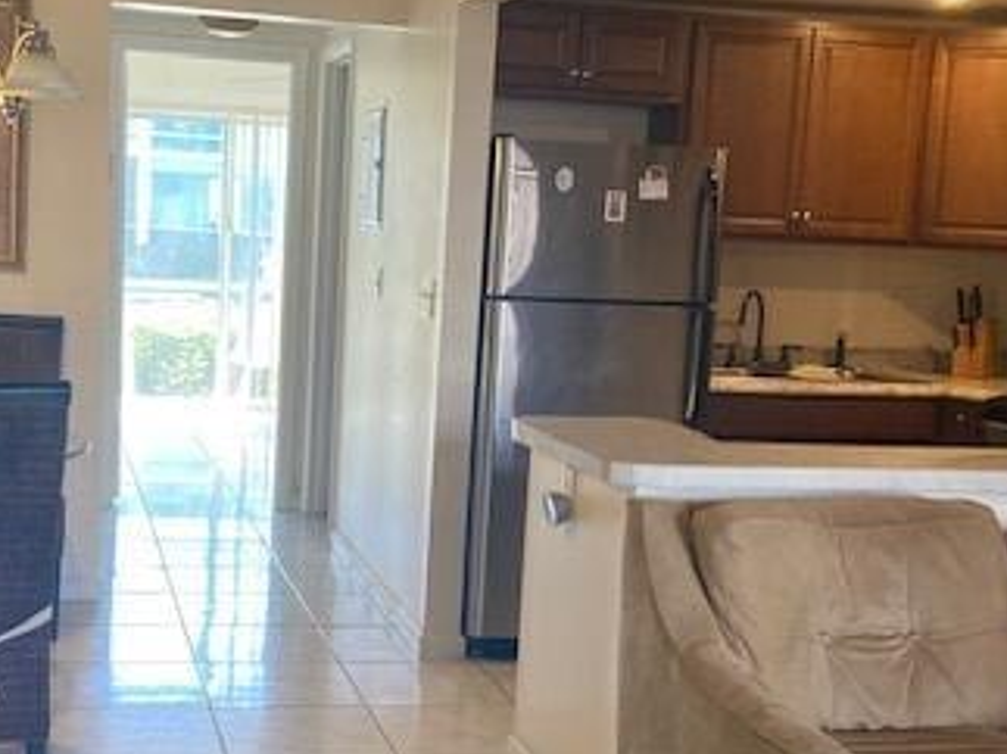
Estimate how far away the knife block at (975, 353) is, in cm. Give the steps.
Edge pixels: (979, 319), (978, 380)
True size ≈ 24.2 cm
Size in pixels = √((979 - 978)² + (380 - 319)²) = 61 px
Focal length ≈ 1580 px
Distance from the camera = focal length × true size / size in pixels = 1580 × 24.2 / 61 = 626.8 cm
